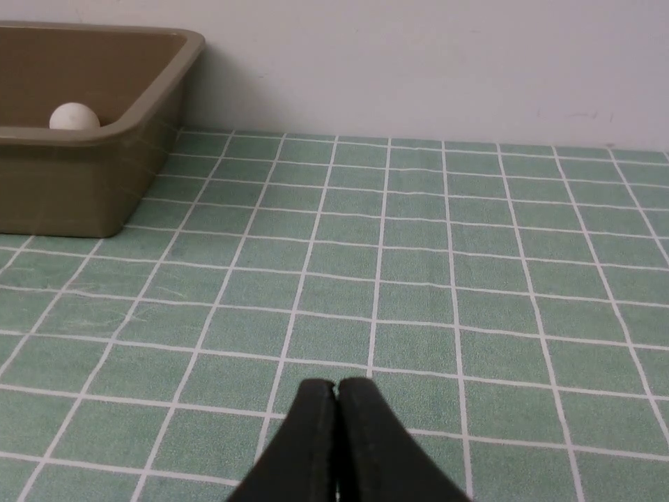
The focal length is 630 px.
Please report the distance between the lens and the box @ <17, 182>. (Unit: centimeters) Estimated at 39.9 cm.
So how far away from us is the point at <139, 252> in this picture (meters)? I'd say 0.425 m.
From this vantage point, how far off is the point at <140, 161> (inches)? 17.5 in.
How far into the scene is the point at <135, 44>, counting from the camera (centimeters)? 53.0 cm.
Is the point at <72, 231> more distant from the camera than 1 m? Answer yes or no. No.
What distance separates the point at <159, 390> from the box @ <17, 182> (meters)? 0.178 m or so.
